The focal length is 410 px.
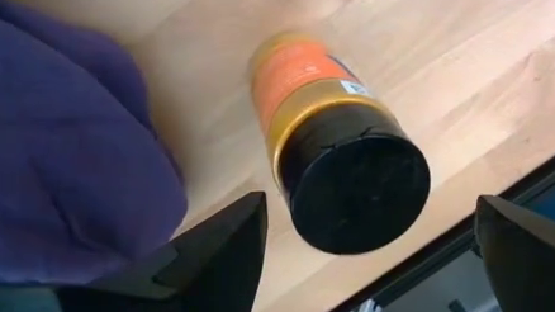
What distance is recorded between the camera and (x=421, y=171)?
0.12m

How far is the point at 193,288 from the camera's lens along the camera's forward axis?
0.07 m

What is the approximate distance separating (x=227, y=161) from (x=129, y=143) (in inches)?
2.98

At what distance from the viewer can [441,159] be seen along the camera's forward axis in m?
0.26

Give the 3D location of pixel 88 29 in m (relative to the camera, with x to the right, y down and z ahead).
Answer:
(-0.083, -0.056, 0.189)

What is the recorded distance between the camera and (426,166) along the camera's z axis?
116 millimetres

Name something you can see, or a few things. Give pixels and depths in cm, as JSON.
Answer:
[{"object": "orange label", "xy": [298, 71], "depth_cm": 16.0}]

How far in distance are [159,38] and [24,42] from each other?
6.2 cm

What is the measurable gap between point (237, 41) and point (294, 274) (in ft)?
0.56

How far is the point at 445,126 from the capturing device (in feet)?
0.81

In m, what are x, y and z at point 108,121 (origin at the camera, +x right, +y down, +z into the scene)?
(-0.062, -0.013, 0.160)

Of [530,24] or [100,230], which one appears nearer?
[100,230]

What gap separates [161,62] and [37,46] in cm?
6.2

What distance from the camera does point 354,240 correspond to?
0.12 m

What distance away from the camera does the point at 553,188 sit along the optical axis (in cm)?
28.6

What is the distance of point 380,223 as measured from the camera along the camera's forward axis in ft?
0.41

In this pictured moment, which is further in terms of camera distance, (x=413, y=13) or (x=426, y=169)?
(x=413, y=13)

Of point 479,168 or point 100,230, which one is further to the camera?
point 479,168
